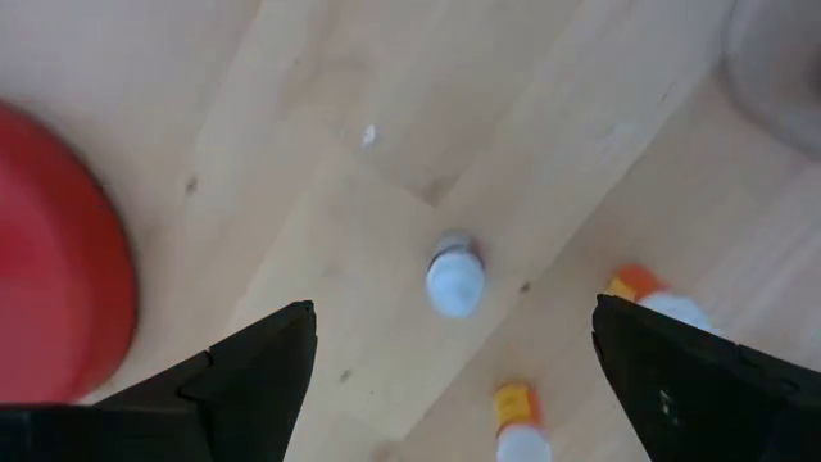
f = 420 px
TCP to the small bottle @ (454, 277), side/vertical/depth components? You'd move 0.002 m to the right, 0.001 m up and 0.016 m forward.
